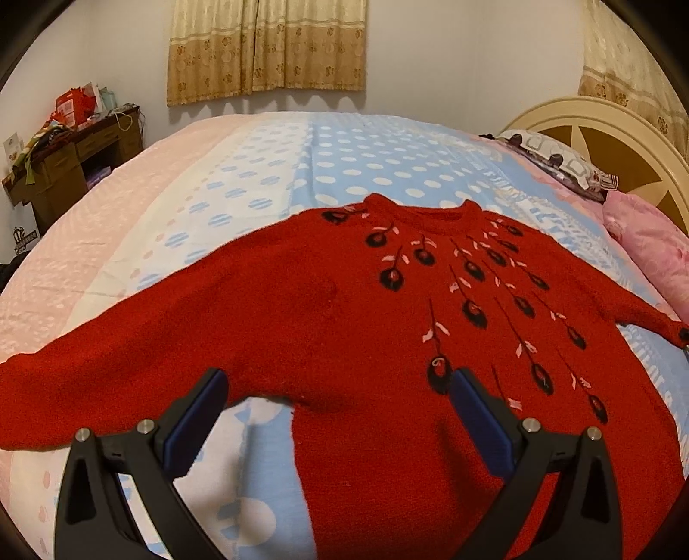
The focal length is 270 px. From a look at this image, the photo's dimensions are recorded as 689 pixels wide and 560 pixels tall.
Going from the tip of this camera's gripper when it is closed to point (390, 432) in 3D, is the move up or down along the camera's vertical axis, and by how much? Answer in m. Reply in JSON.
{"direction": "down", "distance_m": 0.039}

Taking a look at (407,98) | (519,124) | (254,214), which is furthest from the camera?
(407,98)

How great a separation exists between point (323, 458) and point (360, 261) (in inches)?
6.43

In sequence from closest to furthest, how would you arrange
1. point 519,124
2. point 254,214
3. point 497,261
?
1. point 497,261
2. point 254,214
3. point 519,124

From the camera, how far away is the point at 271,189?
34.1cm

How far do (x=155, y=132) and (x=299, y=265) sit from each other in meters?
2.307

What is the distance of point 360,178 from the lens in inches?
15.17

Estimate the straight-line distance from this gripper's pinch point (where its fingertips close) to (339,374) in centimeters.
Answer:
2.3

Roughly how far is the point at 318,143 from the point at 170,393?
562mm

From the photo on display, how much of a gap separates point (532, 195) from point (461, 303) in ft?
1.655

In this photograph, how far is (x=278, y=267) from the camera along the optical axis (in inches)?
8.53

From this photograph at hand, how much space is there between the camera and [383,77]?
4.698ft

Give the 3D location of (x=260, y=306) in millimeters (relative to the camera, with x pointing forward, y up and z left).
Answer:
(186, -9, 55)

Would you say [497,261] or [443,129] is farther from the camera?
[443,129]

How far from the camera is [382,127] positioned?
2.466 feet

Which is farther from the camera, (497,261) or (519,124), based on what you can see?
(519,124)

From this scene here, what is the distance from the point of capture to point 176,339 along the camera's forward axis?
0.161 m

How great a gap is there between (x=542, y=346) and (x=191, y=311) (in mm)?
283

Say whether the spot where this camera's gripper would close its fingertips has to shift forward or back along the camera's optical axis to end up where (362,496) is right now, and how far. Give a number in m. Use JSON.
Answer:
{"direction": "back", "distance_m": 0.030}

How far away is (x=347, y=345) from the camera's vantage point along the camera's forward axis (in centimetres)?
16.5

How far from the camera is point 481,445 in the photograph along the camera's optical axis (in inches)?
2.92

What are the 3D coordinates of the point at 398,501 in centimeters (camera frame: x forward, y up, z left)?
(9.7, -10.1, -3.0)

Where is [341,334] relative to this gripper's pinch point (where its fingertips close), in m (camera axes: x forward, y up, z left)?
(0.041, 0.008, -0.003)

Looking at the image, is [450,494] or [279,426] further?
[279,426]

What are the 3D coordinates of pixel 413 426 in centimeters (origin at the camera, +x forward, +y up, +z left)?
(12.8, -7.2, -4.2)

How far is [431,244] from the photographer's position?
26.4 centimetres

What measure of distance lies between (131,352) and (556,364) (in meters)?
0.325
